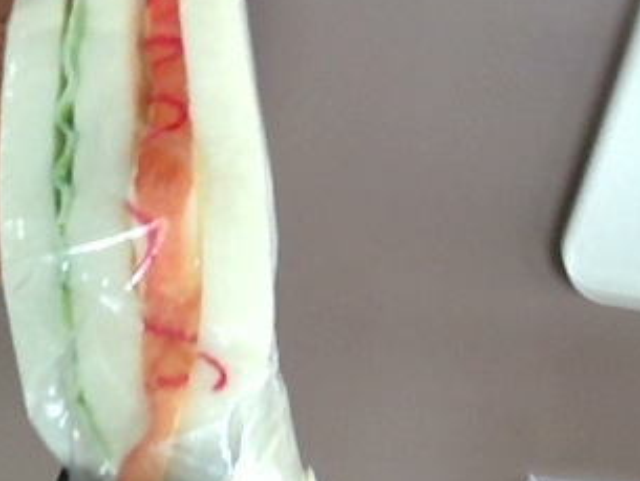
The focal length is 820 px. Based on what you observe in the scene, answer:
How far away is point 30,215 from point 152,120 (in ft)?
0.08

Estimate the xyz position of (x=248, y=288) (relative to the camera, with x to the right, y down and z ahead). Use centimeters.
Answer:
(-1.1, 0.7, 12.5)

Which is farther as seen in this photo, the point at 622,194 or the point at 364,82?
the point at 622,194

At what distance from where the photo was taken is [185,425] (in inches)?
4.86

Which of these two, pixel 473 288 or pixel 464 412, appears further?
pixel 464 412

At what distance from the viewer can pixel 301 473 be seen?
148 mm

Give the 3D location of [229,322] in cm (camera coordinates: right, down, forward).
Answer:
(-1.4, 1.2, 12.4)

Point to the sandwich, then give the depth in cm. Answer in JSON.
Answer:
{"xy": [139, 238], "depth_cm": 12.3}

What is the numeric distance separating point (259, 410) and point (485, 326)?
1.391 ft

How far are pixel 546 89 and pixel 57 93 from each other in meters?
0.39

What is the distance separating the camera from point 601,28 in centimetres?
45.8

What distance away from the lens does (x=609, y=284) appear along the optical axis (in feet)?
1.73

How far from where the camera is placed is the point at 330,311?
0.52 m

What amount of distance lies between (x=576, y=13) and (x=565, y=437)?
0.945ft

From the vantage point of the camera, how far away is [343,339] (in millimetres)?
530

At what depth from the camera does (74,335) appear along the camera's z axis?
12.3cm

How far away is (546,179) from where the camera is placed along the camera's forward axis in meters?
0.49

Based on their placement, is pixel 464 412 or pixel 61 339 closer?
pixel 61 339
